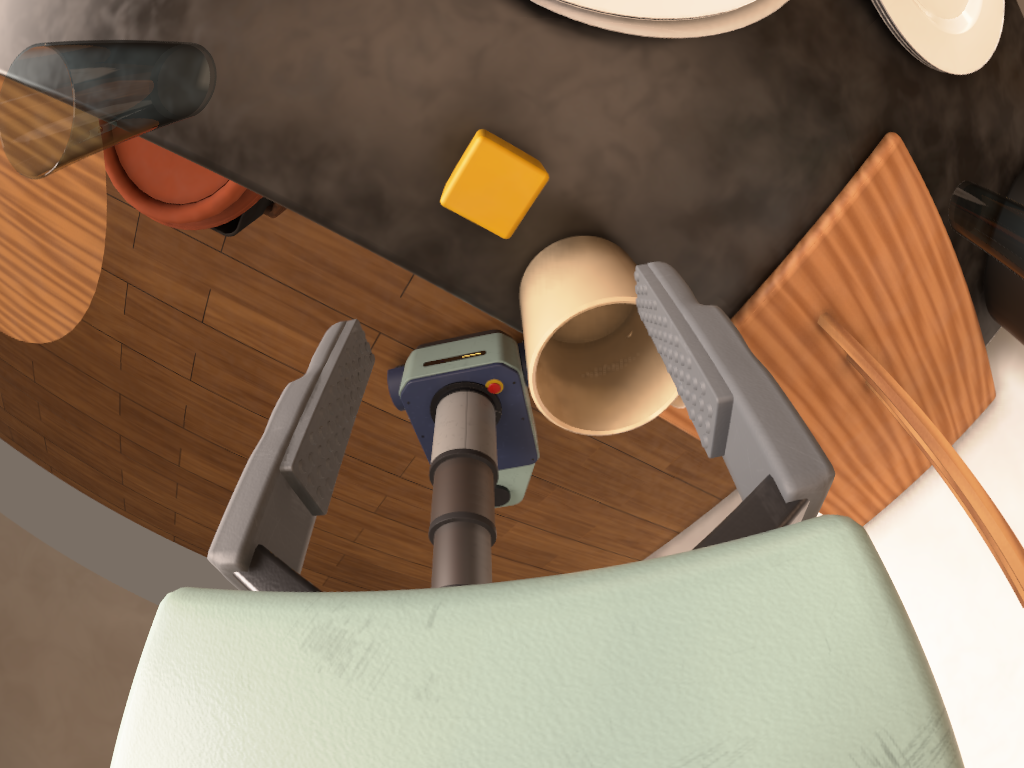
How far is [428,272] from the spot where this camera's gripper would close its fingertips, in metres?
0.23

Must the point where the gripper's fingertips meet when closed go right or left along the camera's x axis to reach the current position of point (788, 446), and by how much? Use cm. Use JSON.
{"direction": "right", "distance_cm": 4.8}

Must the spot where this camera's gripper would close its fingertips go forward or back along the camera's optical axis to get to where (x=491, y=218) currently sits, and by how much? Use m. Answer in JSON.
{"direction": "forward", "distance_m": 0.137}

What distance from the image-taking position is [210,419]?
5.087 feet

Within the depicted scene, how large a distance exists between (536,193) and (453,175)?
2.02 inches

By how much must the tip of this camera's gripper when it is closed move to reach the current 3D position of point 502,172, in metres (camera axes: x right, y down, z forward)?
(-0.001, -0.103, 0.120)

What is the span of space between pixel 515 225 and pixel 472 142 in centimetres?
5.9

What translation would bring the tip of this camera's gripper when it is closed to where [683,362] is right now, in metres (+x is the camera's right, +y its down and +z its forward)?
(0.040, 0.016, -0.039)

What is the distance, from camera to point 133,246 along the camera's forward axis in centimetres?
111.2

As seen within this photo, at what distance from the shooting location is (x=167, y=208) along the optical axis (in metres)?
0.64

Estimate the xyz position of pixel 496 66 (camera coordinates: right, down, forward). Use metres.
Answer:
(-0.010, -0.205, 0.254)

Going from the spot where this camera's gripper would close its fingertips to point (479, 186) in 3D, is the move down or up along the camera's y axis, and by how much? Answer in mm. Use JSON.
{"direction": "up", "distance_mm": 96}

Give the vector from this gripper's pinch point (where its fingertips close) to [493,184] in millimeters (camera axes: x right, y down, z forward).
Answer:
(-7, -97, 124)

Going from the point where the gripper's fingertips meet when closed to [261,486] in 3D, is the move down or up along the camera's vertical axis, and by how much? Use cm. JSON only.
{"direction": "down", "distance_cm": 4.0}

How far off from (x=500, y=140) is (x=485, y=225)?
0.06 metres

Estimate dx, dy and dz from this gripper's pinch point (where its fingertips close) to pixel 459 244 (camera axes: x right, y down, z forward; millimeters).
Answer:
(-34, -81, 196)

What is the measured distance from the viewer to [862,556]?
0.111 ft

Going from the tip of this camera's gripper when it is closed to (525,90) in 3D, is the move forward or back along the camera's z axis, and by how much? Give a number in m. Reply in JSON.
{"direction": "forward", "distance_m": 0.132}

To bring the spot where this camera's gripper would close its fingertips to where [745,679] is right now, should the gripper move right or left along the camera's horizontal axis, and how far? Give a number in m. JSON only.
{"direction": "right", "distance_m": 0.023}

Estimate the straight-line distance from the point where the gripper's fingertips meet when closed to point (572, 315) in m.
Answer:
0.12
